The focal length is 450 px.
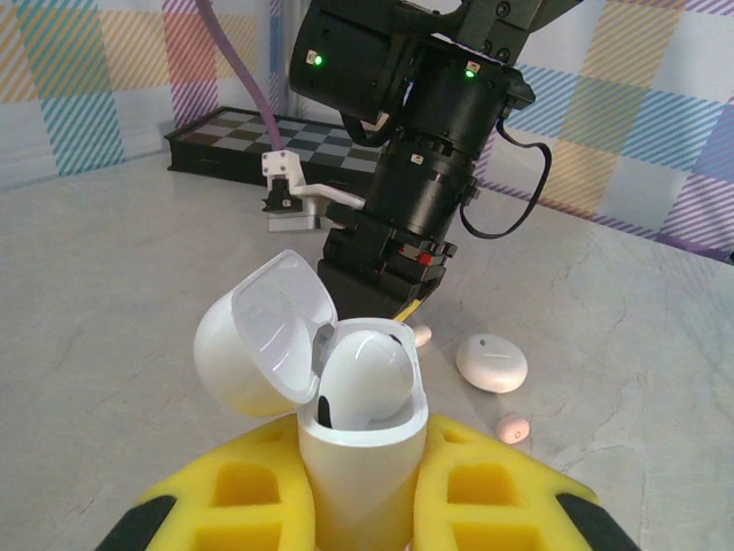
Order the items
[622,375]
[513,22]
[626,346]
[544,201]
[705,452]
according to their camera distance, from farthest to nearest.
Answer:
[544,201] > [626,346] > [622,375] > [705,452] > [513,22]

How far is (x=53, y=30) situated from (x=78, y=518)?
501mm

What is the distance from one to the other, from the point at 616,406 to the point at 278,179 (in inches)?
11.06

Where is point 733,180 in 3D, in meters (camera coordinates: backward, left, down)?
(-0.571, -0.478, -0.123)

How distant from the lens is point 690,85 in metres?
0.56

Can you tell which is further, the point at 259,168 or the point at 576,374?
the point at 259,168

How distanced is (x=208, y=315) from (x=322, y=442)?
25 millimetres

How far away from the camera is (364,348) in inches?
2.72

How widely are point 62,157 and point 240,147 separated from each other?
20.7 centimetres

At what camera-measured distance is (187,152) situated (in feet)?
1.79

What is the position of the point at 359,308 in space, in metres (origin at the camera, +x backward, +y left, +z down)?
(-0.273, 0.001, 0.019)

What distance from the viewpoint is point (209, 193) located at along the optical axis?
524 mm

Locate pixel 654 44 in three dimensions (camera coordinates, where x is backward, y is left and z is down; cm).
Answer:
(-55.7, -36.7, -29.1)

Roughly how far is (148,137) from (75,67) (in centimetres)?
12.5

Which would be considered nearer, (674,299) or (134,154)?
(674,299)

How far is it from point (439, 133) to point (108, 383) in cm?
24.8

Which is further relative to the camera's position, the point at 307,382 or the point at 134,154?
the point at 134,154

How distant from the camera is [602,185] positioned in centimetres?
64.8

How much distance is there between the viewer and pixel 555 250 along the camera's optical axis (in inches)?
20.10

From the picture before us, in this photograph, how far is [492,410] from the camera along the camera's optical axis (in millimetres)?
295

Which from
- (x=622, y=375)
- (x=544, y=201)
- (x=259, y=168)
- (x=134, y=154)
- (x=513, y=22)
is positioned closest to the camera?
(x=513, y=22)

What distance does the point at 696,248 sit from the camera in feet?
2.03

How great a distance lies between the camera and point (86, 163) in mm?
554
